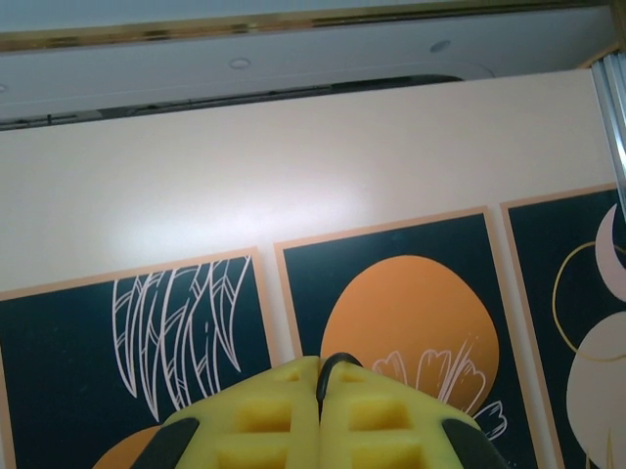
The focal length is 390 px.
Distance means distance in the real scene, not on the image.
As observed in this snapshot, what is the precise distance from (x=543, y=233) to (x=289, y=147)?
0.412m

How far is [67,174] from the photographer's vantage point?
48.1cm

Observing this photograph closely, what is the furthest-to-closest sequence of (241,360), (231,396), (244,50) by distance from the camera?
(244,50), (241,360), (231,396)

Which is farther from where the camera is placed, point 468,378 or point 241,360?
point 468,378

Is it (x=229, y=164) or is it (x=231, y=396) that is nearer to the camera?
(x=231, y=396)

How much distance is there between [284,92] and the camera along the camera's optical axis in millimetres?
2867

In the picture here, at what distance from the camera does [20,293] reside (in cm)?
45.9

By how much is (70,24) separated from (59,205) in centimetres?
171.2

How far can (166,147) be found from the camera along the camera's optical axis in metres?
0.506

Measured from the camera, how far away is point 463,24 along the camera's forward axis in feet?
7.986

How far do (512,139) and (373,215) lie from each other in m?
0.262

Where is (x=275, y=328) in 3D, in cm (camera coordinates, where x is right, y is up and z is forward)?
(-4.7, -12.1, 50.8)

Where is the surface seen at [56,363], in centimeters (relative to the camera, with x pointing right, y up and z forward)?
(-30.6, -15.3, 45.9)

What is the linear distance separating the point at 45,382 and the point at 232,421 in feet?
1.672

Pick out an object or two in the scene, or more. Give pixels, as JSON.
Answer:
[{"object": "thin black cable", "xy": [337, 361]}]

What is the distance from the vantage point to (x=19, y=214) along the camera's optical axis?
46.7cm

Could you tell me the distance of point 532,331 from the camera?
57.6 cm

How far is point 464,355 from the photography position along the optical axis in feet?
1.812
